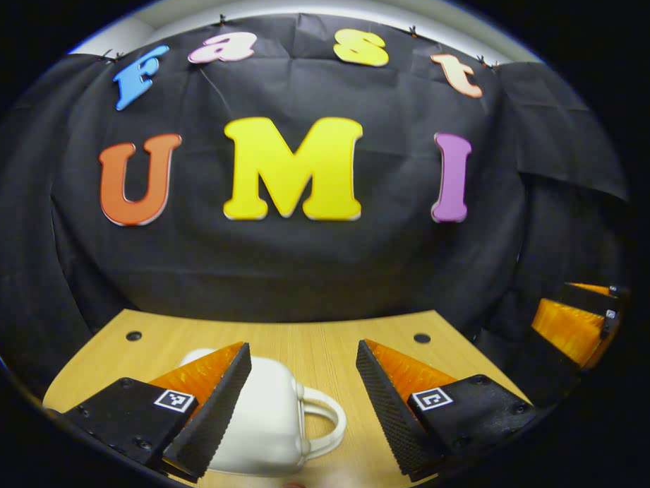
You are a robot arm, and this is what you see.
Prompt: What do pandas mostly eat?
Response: Bamboo

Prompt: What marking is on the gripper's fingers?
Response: Each one has a small black-and-white square marker.

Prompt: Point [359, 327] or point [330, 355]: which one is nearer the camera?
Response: Point [330, 355]

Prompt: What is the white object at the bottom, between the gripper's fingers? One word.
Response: Mug

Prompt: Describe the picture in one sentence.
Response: A gripper with black and orange fingers is over a wooden table holding a white mug, in front of a black cloth with colourful letters spelling "Fast UMI".

